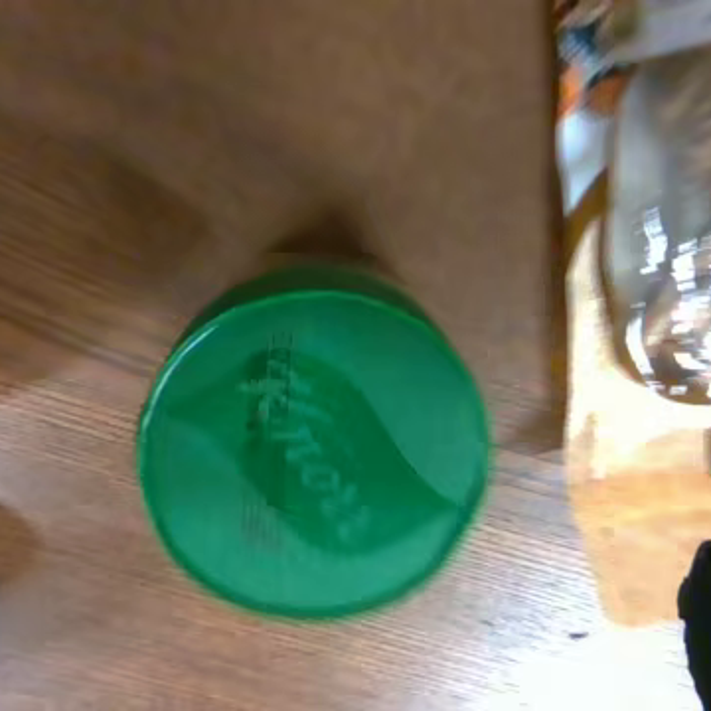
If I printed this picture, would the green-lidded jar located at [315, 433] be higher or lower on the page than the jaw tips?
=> The green-lidded jar located at [315, 433] is higher in the picture.
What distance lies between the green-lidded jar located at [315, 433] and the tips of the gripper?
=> 0.030 meters, roughly.
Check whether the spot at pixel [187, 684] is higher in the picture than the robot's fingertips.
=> No.
